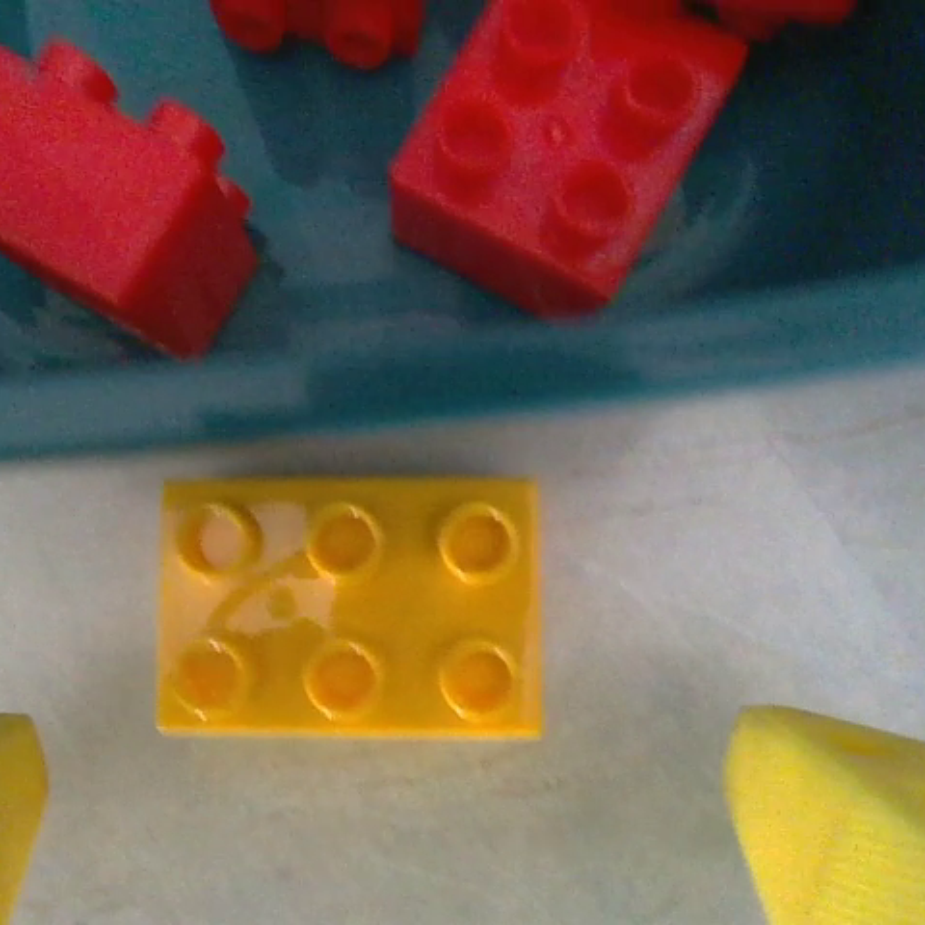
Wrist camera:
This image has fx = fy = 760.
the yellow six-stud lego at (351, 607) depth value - 9.2 cm
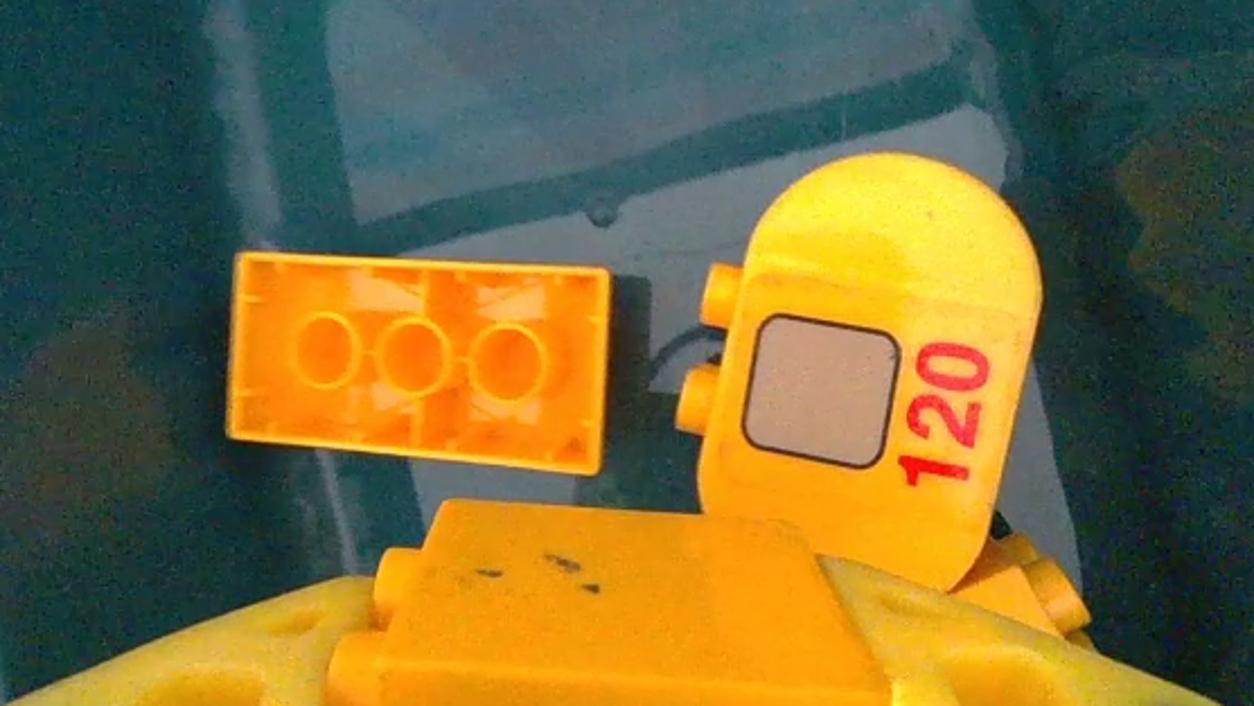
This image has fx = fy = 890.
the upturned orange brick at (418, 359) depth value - 14.5 cm
